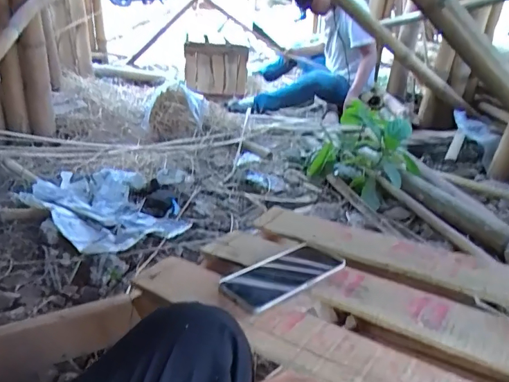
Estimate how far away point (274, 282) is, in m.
0.59
